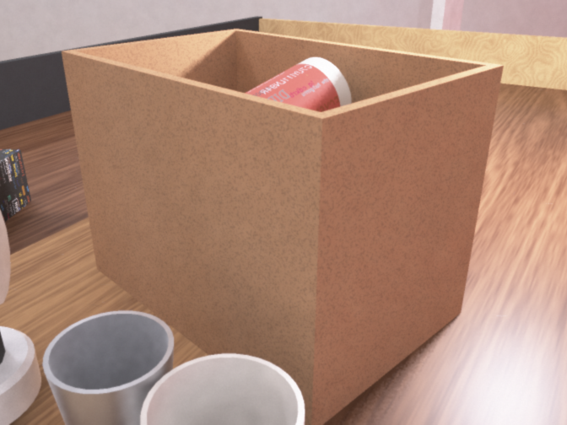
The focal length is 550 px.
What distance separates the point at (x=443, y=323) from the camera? 48.3 cm
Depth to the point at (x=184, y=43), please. 54.9 cm
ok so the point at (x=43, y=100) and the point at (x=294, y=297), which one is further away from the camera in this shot the point at (x=43, y=100)
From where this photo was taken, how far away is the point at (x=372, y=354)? 40.5 cm
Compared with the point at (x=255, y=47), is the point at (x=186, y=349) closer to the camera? yes
